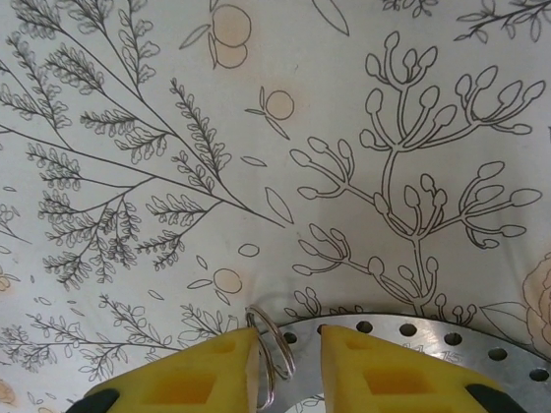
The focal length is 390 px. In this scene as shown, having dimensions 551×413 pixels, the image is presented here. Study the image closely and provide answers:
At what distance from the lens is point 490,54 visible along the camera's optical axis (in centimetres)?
7.3

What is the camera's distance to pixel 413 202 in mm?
90

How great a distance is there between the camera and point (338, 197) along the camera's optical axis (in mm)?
94

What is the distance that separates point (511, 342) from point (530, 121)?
56 mm

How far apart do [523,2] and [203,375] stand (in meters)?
0.091

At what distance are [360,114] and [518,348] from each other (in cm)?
7.1

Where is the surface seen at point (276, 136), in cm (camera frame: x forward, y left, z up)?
(9.3, 0.0, 1.7)

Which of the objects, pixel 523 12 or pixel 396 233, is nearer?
pixel 523 12

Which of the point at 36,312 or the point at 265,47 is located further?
the point at 36,312

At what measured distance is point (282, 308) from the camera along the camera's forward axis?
11.4 cm

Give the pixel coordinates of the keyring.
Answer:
(287, 355)

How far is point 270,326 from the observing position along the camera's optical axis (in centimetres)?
11.5

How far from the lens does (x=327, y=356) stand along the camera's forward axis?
85 mm

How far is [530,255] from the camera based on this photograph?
8.7 cm

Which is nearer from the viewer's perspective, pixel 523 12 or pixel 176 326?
pixel 523 12

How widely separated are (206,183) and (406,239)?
5.4 cm

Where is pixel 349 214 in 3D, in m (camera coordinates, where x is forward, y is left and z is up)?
(0.096, -0.019, -0.002)

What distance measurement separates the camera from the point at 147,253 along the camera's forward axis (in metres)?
0.120
